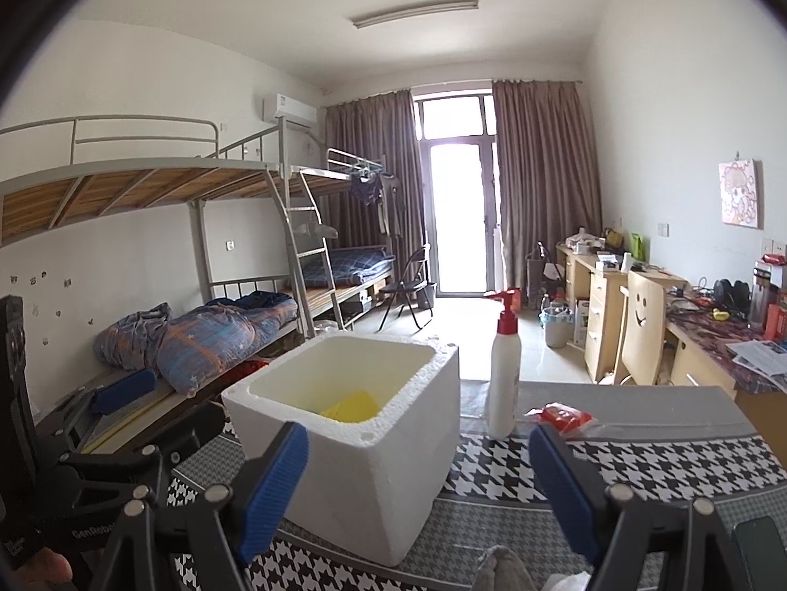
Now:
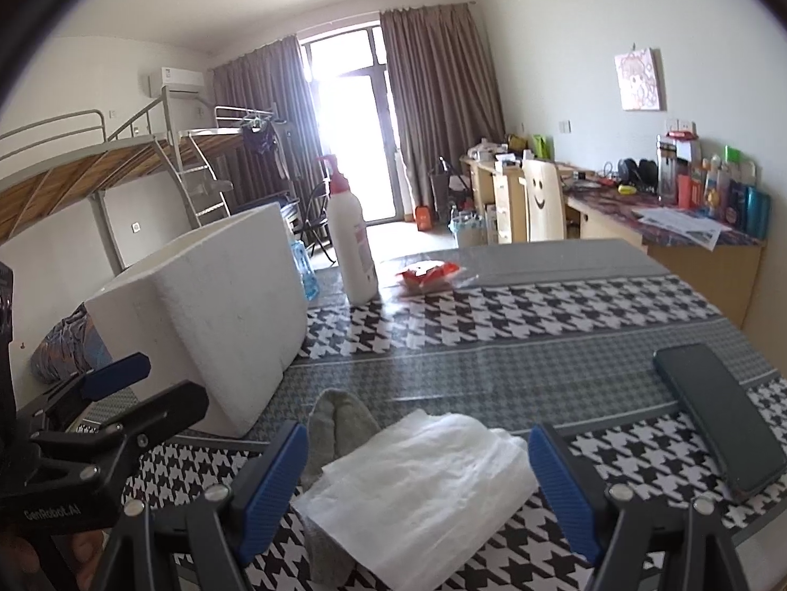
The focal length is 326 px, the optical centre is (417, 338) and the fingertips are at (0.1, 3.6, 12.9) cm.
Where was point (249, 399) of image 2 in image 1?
[408, 536]
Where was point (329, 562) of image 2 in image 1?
out of view
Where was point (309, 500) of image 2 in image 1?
out of view
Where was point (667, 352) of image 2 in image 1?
[743, 525]
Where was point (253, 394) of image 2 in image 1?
[411, 531]
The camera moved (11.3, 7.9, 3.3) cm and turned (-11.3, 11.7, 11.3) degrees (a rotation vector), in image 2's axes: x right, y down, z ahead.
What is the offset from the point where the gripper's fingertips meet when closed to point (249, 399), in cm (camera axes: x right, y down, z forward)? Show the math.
In image 1: (408, 536)
Lens distortion: too large to triangulate
Depth by eye ~ 25.2 cm
Right of the camera ~ -14.5 cm
Down from the camera ~ 5.2 cm
Offset = (right, down, depth) - fingertips = (-14.5, 5.2, 25.2) - (0.1, 3.6, 12.9) = (-14.6, 1.6, 12.3) cm
Would the fingertips close on that exact spot? no
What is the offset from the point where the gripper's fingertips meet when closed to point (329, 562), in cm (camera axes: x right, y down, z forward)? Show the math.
In image 1: out of view, so can't triangulate
Depth by eye ~ 13.8 cm
Right of the camera ~ -4.7 cm
Down from the camera ~ 11.8 cm
Offset = (right, down, depth) - fingertips = (-4.7, 11.8, 13.8) - (0.1, 3.6, 12.9) = (-4.8, 8.2, 0.9) cm
Would the fingertips close on that exact spot? no
